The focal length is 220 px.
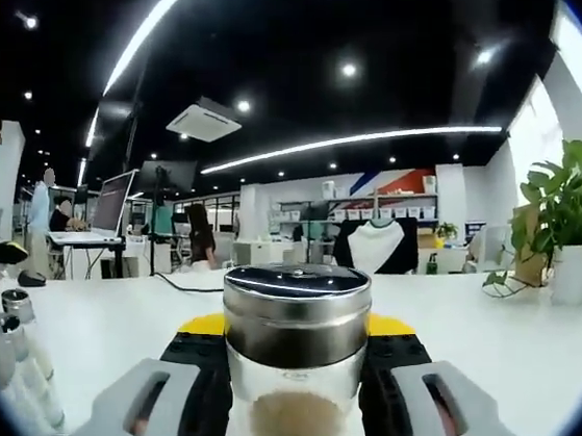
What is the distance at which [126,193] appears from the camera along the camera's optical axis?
58.3cm

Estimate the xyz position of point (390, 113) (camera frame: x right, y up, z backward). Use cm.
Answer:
(167.8, 176.2, -314.5)

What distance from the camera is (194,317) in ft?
1.163

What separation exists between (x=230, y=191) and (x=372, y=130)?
3.924m

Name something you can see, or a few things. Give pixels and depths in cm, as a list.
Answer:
- bottle (297, 367): 6.1 cm
- metal cap (297, 307): 6.1 cm

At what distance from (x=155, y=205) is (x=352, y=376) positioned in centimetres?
200.7

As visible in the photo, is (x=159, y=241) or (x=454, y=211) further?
(x=454, y=211)

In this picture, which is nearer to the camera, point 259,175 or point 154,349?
point 154,349

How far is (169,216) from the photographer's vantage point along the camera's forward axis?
172.4 cm

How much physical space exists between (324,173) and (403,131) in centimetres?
297.2

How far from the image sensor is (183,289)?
516 mm

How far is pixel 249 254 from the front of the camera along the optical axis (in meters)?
3.392

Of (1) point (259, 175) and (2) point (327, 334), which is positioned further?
(1) point (259, 175)

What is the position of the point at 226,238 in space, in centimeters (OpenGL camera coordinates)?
(-83.8, -27.0, -277.0)

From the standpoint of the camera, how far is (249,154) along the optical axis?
493.2cm

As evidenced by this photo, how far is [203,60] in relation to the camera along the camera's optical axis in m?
2.051

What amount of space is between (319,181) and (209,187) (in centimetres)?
294.3

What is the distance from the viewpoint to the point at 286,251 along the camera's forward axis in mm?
3893
